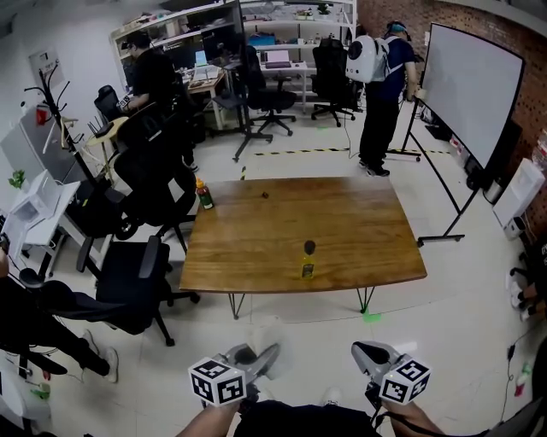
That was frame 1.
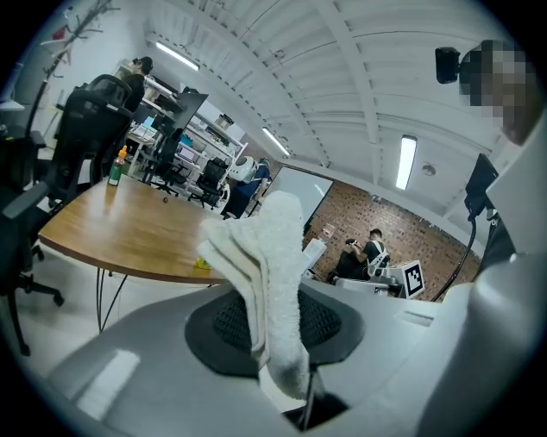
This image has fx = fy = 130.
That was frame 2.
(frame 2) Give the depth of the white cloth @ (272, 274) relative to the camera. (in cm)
9 cm

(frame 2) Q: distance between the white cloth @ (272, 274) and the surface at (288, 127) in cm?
399 cm

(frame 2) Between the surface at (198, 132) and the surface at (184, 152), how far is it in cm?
77 cm

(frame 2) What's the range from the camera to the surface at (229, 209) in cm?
185 cm

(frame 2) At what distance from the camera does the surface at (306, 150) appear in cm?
377 cm

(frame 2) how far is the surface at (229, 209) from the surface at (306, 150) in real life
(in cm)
326 cm

